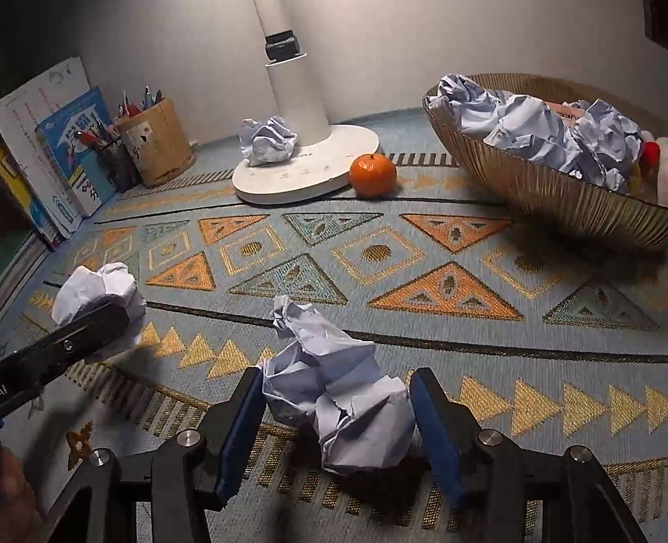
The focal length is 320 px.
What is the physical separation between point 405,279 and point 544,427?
114 mm

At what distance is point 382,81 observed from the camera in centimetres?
32.9

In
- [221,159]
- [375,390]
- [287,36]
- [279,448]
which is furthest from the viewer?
[221,159]

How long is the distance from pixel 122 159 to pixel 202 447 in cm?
55.8

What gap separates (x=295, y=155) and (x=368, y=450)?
0.295 m

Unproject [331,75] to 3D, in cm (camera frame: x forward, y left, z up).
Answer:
(33.9, 0.3, 23.9)

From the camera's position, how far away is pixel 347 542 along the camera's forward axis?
94mm

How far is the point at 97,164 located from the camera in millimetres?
448

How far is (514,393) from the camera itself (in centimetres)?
12.3

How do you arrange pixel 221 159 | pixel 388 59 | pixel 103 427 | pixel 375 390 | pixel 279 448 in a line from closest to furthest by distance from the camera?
pixel 375 390 → pixel 279 448 → pixel 103 427 → pixel 388 59 → pixel 221 159

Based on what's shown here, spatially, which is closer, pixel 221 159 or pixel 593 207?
pixel 593 207

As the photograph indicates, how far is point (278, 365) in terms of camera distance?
0.386ft

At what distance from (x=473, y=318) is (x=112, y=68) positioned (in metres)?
0.643

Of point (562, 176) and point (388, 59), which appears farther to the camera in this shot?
point (388, 59)

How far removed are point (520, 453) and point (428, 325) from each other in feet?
0.337

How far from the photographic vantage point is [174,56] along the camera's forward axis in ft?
1.170

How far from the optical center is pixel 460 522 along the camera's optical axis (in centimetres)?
8.9

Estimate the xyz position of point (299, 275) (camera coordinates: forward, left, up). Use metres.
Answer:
(0.211, 0.023, -0.003)

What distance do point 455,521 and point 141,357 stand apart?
21.2 cm

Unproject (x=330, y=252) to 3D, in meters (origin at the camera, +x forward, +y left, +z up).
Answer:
(0.221, 0.002, 0.013)

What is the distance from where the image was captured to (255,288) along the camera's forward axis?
8.33 inches

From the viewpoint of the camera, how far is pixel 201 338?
0.190 metres

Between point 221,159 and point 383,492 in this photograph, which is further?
point 221,159
